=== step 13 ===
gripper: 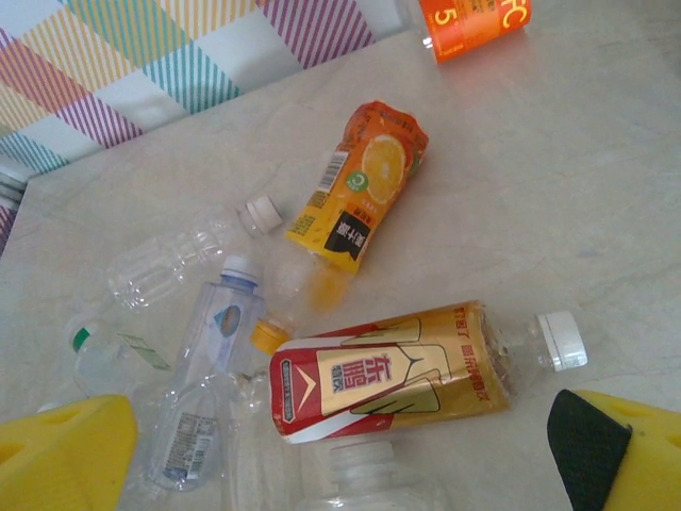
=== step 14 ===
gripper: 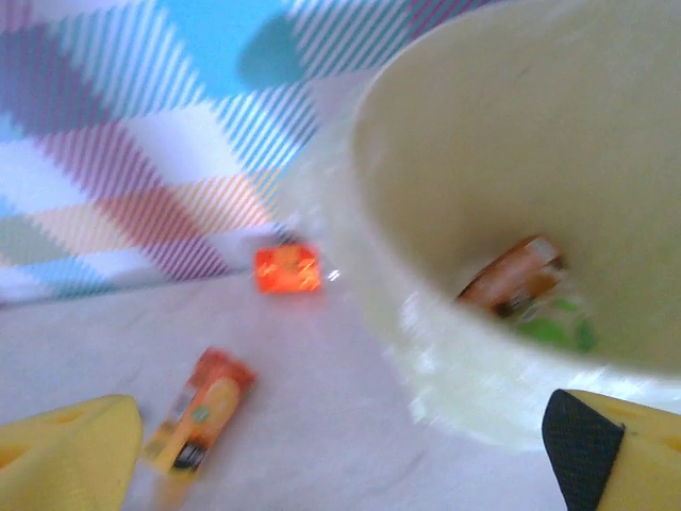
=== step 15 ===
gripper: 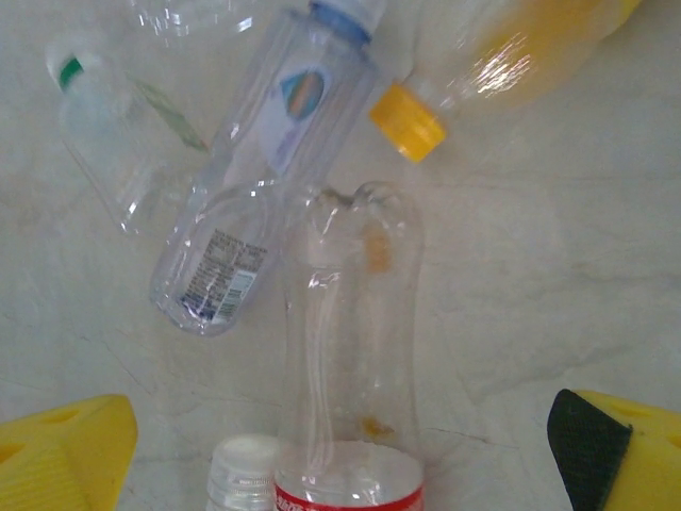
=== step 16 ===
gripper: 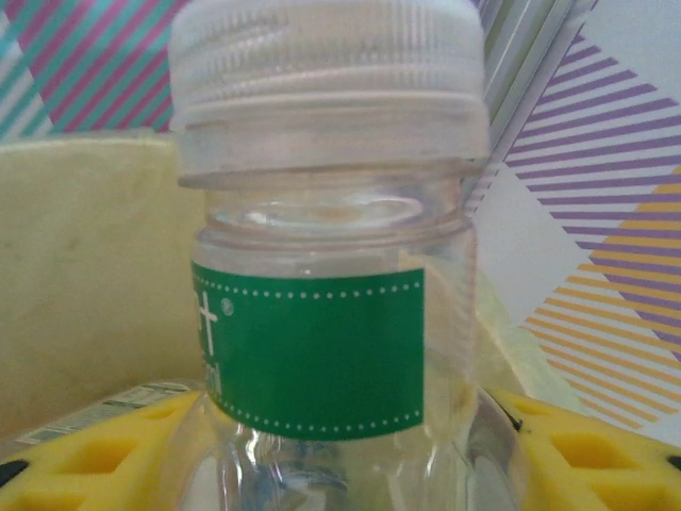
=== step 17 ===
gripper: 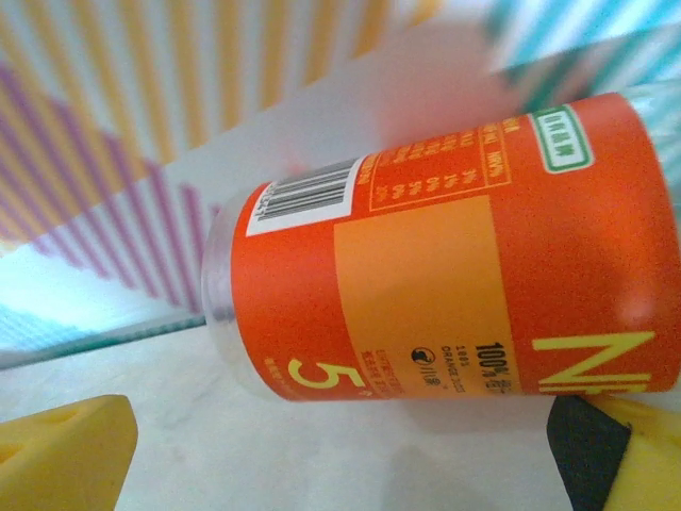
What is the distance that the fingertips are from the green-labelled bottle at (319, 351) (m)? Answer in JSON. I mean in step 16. {"result_m": 0.038}
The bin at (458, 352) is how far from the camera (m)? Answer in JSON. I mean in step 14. {"result_m": 0.177}
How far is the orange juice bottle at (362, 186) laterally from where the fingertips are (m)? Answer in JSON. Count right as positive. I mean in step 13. {"right_m": 0.017}
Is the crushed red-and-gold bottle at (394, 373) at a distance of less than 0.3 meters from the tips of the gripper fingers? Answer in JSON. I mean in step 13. {"result": true}
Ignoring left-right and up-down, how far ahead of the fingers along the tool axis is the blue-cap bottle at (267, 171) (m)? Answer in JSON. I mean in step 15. {"result_m": 0.116}
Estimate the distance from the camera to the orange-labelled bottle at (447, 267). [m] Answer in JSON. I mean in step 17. {"result_m": 0.070}
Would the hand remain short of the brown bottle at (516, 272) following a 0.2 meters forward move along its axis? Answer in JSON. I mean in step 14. {"result": true}
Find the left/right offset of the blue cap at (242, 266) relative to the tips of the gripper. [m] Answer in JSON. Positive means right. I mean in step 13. {"right_m": -0.081}
